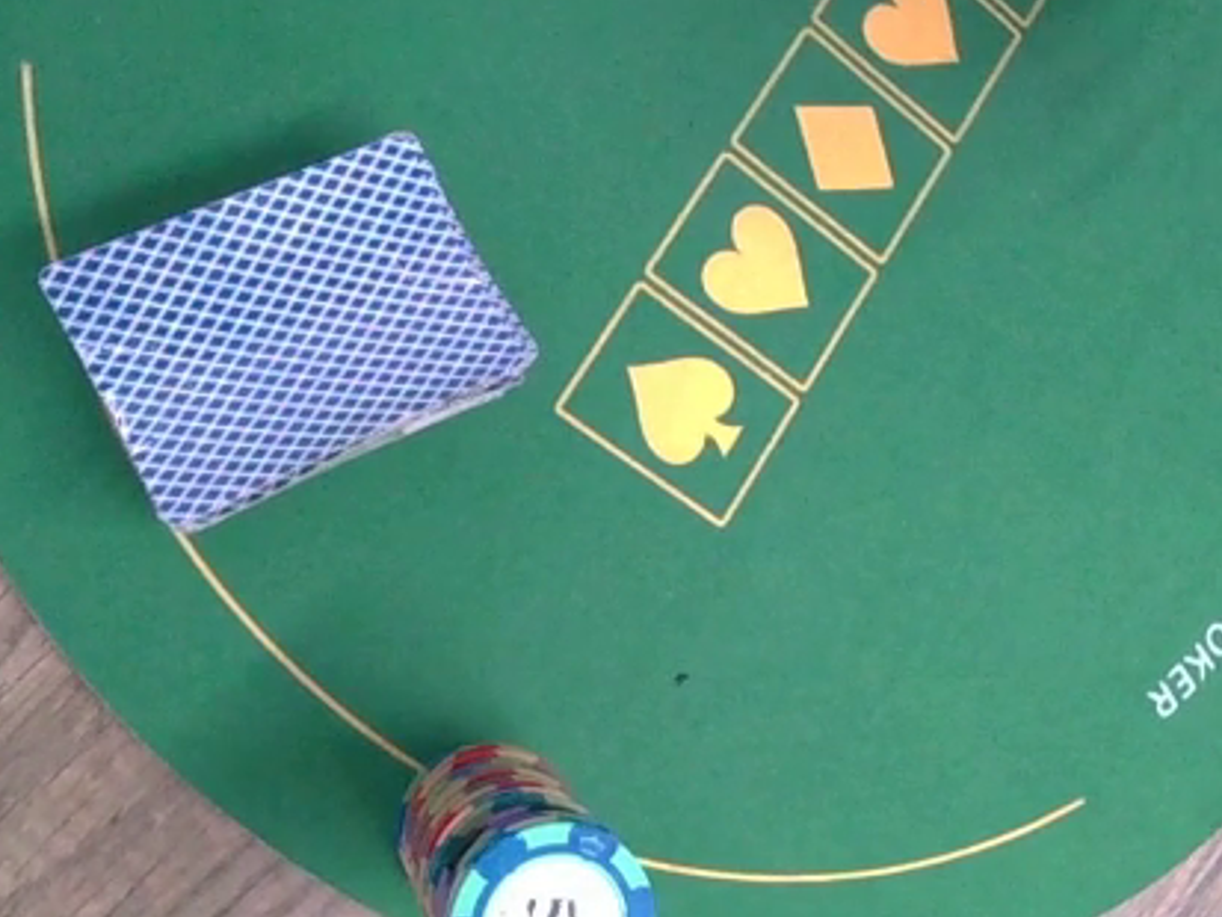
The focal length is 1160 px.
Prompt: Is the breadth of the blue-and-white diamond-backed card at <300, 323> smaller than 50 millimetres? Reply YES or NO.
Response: NO.

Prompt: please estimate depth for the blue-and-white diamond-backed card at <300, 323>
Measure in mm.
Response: 255

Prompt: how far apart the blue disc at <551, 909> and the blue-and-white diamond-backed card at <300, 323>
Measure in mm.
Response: 138

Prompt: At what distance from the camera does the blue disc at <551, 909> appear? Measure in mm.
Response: 218

